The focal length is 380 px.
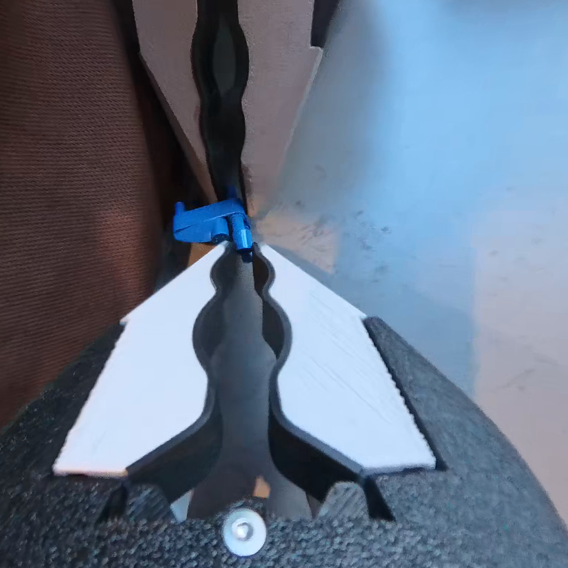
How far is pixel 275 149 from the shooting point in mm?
141

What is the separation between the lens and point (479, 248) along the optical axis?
0.147 meters

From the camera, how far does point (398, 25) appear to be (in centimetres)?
18.2

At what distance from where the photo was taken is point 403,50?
6.99 inches

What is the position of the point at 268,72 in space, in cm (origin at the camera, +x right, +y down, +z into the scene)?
(-0.6, -6.9, 12.6)

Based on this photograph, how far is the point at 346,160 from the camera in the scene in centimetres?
16.9

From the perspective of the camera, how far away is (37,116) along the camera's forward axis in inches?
4.57

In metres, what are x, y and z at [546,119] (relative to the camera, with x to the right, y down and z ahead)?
(0.096, -0.061, 0.154)

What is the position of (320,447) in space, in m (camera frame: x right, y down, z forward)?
(0.006, 0.029, 0.068)

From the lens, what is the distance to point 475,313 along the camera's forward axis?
0.463ft

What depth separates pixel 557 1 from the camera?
0.166 meters

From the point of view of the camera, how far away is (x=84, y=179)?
128mm
